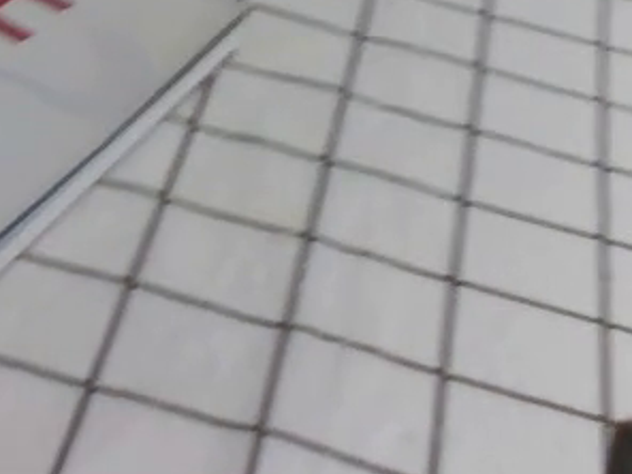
<question>Of the two, the surface at [26, 415] and the surface at [472, 176], which one is farther back?</question>
<answer>the surface at [472, 176]</answer>
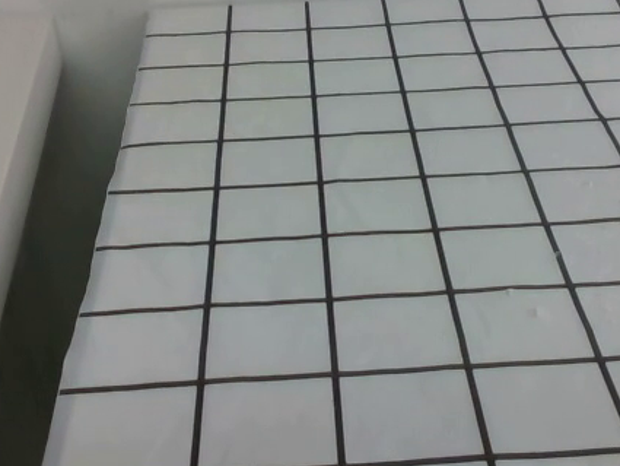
<question>Of the two, the surface at [381, 291] and the surface at [142, 127], which one is farther back?</question>
<answer>the surface at [142, 127]</answer>
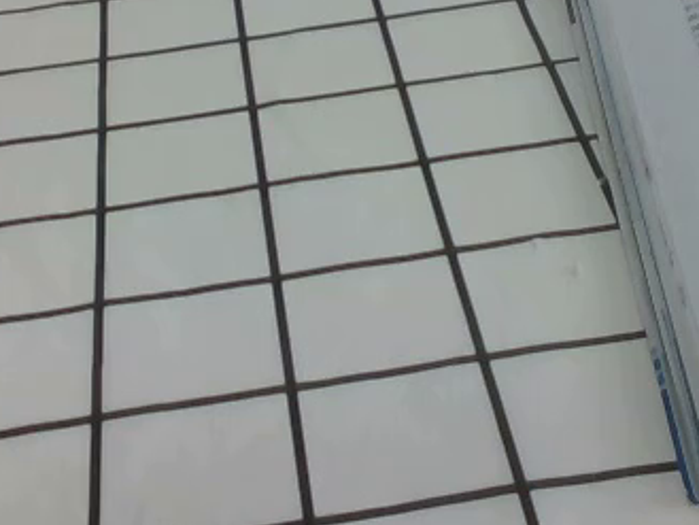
<question>Of the two, the surface at [194, 464] and the surface at [360, 141], which one is farther back?</question>
<answer>the surface at [360, 141]</answer>
